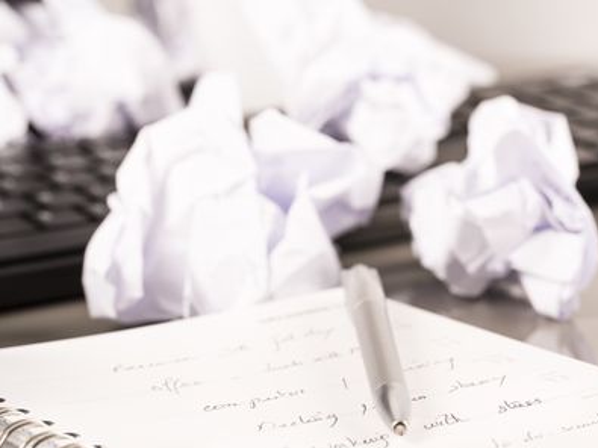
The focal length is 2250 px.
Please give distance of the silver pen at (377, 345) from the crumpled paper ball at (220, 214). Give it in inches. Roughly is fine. 5
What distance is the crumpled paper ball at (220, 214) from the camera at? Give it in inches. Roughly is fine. 33
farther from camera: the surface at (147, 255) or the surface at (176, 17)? surface at (176, 17)
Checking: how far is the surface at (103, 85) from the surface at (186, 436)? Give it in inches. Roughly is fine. 16
